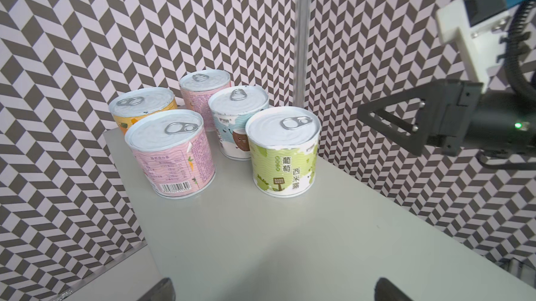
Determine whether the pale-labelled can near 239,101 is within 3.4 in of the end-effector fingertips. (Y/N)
N
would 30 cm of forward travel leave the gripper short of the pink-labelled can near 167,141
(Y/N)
N
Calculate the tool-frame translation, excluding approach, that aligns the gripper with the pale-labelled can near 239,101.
left 3.4 cm / up 5.1 cm
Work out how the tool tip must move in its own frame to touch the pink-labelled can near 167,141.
left 9.7 cm / up 2.7 cm / forward 12.6 cm
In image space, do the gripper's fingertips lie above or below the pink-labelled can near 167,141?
below
